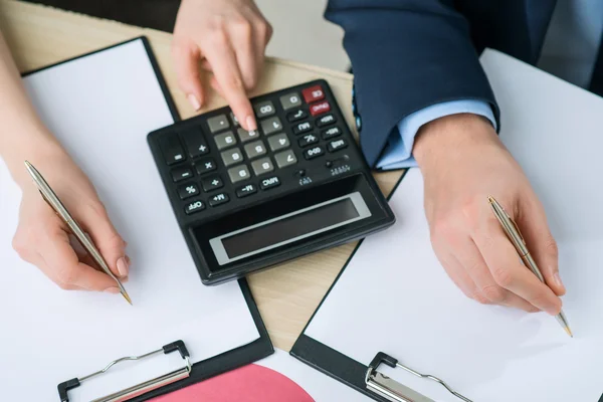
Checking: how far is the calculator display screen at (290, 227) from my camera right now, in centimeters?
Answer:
75.2 cm
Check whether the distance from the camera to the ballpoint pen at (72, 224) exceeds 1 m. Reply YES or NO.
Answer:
NO
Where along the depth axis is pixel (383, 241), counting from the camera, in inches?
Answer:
29.9 in
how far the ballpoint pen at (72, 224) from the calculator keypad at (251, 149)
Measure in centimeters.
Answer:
15.6 cm
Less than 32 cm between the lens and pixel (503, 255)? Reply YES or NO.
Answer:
NO
